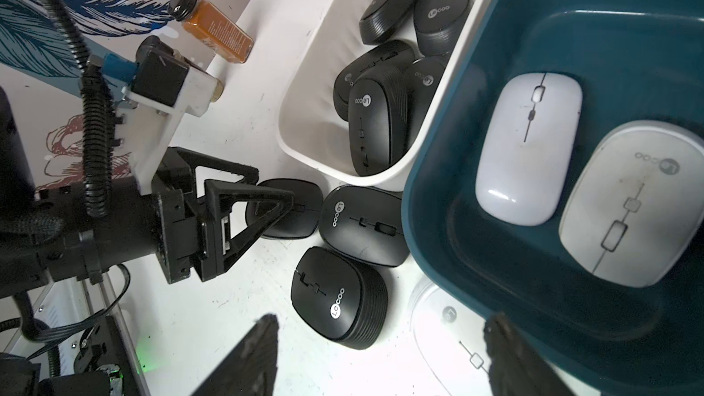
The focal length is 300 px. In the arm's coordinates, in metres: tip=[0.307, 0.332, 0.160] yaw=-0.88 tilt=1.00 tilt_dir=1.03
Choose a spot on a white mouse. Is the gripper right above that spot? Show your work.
White mouse: at (447, 339)
Going straight down, the gripper lands at: (468, 323)
Offset right in the image ≈ -0.014 m
Offset up in the image ≈ -0.009 m
Image right, in the arm's axes = (cos(yaw), sin(yaw)) = (cos(-0.88), sin(-0.88)) = (0.637, -0.771)
Image up, in the arm's axes = (-sin(yaw), cos(yaw)) = (0.771, 0.637)
Move = offset right × image right + offset up × image up = -0.014 × (0.637, -0.771) + (-0.009) × (0.771, 0.637) = (-0.016, 0.005) m
Goal = tip + move = (0.307, 0.332) + (-0.016, 0.005) = (0.291, 0.337) m
Length of the move = √((-0.016)² + 0.005²) = 0.017 m
Lined up (within 0.02 m)? 0.017 < 0.02, so yes
